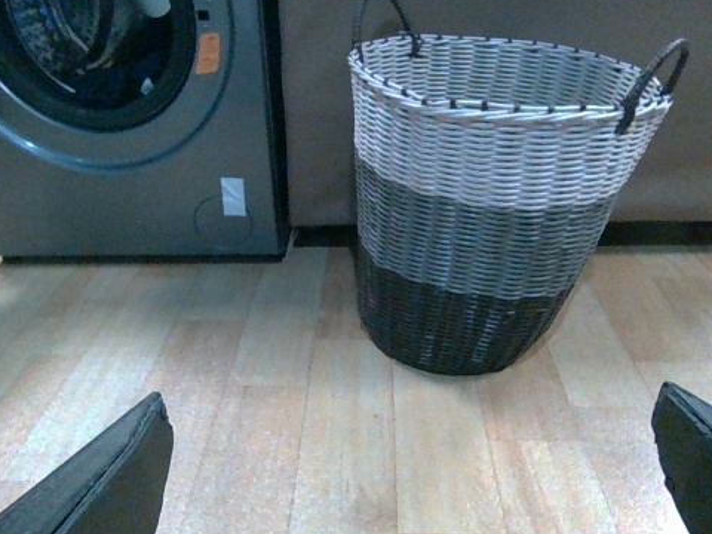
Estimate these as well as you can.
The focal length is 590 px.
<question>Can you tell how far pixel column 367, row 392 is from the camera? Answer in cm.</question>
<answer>87.2 centimeters</answer>
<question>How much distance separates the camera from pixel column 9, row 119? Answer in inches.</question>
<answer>39.2 inches</answer>
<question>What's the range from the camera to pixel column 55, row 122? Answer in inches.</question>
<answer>39.4 inches</answer>
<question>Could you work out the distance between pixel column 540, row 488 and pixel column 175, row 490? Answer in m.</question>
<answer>0.446 meters</answer>
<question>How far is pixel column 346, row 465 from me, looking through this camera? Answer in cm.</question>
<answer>75.5 centimeters</answer>
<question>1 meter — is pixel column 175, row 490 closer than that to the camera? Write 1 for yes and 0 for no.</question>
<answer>1</answer>
